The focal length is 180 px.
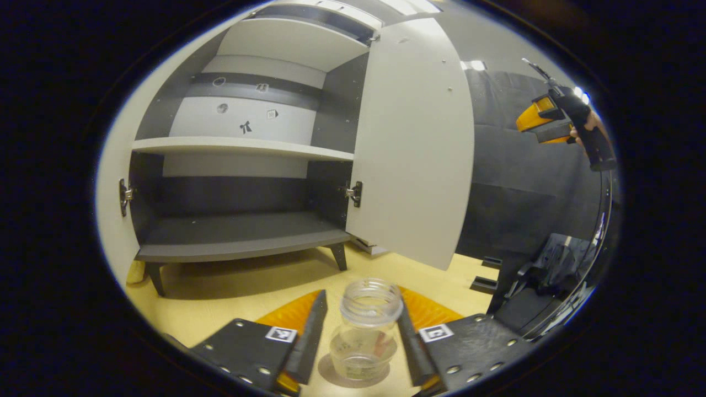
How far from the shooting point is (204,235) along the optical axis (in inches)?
10.57

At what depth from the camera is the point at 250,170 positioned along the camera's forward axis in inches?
17.87

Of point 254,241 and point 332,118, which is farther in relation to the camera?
point 332,118

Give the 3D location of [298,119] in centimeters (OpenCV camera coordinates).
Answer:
(-19.6, -33.3, 54.7)

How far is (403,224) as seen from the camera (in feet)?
0.938

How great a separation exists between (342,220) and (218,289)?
0.352 m

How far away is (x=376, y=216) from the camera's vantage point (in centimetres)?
33.1

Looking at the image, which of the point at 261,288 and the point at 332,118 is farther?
the point at 332,118

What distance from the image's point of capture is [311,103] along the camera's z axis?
55.5cm

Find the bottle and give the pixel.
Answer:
(367,331)

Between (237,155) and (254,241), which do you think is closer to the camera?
(254,241)

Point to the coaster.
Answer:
(331, 375)

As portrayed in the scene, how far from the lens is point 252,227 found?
356 mm

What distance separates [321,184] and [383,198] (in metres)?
0.236

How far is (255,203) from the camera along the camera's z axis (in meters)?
0.481

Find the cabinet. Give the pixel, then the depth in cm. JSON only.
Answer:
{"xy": [242, 166], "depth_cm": 43.5}

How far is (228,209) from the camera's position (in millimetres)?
430

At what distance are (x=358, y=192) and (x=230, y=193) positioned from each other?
1.240 ft

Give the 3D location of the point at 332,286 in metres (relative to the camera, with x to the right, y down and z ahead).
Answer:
(-0.044, 0.202, 0.331)

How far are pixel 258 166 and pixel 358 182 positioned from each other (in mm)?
321
